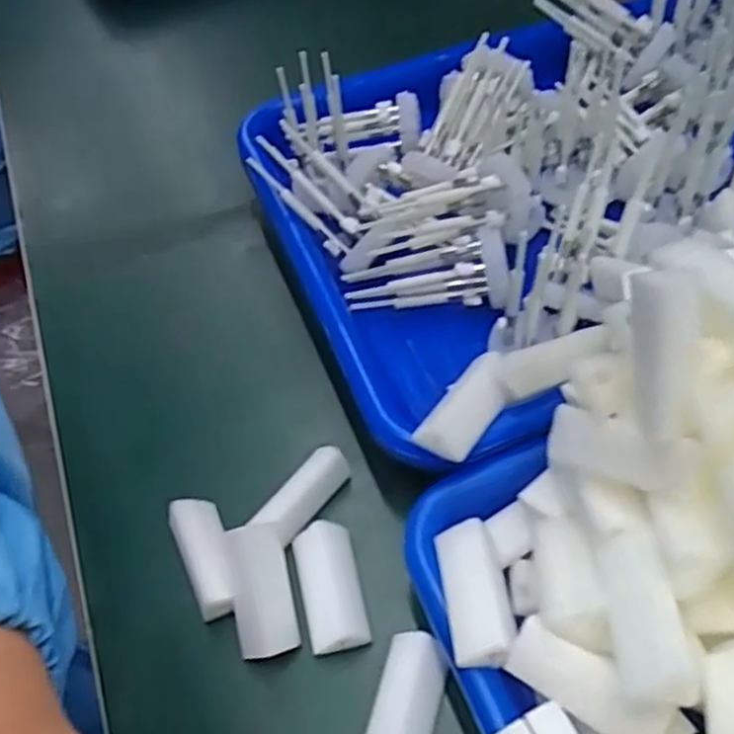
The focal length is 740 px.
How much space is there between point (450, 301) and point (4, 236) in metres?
1.02

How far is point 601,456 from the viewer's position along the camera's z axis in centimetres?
22.3

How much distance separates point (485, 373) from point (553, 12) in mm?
250

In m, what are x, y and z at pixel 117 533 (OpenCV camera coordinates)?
(-0.102, 0.068, 0.303)

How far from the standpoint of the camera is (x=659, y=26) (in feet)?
1.31

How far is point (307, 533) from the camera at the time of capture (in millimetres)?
287

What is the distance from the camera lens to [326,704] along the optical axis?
10.64 inches

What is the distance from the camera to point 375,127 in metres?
0.39

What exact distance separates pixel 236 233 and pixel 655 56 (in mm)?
248

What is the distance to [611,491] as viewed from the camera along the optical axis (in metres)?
0.22

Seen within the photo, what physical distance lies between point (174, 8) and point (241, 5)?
5.7 cm

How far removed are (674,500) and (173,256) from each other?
294mm

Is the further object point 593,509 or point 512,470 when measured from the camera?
point 512,470

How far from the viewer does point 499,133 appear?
36.0 cm

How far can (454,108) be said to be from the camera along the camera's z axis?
35.6cm

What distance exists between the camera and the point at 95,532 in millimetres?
302

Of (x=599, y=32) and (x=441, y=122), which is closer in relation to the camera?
(x=441, y=122)

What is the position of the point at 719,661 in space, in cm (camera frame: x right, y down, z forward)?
(9.2, 7.7, 18.9)

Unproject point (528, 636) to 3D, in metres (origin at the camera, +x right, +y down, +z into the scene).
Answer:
(0.047, 0.079, 0.215)

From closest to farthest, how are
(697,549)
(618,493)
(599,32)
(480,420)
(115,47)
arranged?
(697,549), (618,493), (480,420), (599,32), (115,47)

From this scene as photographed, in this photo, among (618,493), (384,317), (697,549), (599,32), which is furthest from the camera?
(599,32)

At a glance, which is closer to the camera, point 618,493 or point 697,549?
point 697,549
